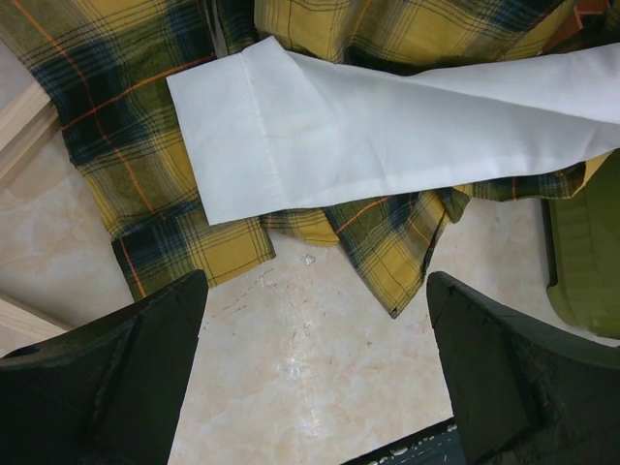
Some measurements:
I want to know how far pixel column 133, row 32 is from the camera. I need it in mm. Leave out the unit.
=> 241
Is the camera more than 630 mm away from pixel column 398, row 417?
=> no
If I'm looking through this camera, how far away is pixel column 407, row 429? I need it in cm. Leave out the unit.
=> 33
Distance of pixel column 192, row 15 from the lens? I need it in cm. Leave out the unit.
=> 27
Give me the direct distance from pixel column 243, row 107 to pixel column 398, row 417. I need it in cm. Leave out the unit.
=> 29
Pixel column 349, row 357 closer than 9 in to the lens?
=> no
